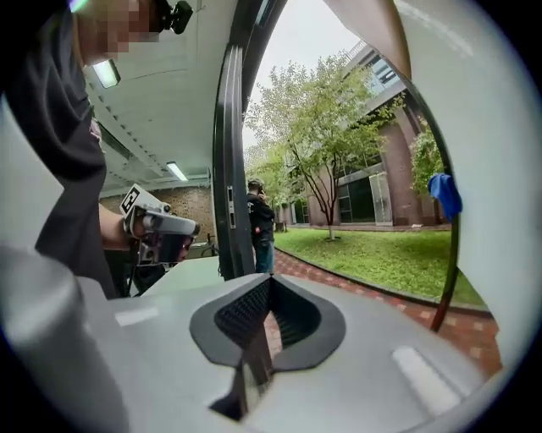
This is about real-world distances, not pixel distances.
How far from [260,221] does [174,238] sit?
4.101 ft

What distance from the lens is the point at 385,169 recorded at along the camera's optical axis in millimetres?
4728

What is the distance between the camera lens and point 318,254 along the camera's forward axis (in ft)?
10.12

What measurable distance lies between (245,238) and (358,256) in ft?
9.56

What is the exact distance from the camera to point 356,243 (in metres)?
3.34

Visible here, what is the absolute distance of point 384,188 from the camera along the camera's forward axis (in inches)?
192.96

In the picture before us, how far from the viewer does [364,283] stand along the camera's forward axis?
143.4 cm

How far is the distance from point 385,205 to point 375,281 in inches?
215.06

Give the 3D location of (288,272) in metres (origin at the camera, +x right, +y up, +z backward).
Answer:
(0.332, -1.242, -2.474)

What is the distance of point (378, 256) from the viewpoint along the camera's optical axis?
212.7cm

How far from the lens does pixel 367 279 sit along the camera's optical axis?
5.037 ft

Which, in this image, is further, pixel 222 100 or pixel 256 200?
pixel 256 200

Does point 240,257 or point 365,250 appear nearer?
point 240,257

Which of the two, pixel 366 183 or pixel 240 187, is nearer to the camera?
pixel 240 187

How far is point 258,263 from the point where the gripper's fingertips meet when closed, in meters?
1.50

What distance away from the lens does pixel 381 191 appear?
508.9 cm

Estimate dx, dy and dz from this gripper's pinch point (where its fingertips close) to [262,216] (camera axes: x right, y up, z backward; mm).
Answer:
(-109, 12, -1352)

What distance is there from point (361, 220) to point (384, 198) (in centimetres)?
182.2

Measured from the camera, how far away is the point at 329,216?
4.42 m

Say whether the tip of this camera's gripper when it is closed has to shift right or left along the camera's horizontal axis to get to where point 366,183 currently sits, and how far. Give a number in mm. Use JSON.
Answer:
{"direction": "right", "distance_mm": 5054}

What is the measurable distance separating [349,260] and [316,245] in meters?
1.60

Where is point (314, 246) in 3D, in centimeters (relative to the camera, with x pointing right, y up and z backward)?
(135.7, -109.1, -390.3)

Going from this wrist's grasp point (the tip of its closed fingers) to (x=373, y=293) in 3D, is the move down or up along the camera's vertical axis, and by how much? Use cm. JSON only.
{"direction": "down", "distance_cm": 98.3}

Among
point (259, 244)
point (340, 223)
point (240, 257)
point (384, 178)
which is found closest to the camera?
point (240, 257)

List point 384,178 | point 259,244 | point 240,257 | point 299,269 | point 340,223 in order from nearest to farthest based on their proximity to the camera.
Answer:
point 240,257 → point 259,244 → point 299,269 → point 384,178 → point 340,223

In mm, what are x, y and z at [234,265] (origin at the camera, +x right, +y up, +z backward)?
(-143, -201, -449)

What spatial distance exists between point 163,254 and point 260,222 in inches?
49.10
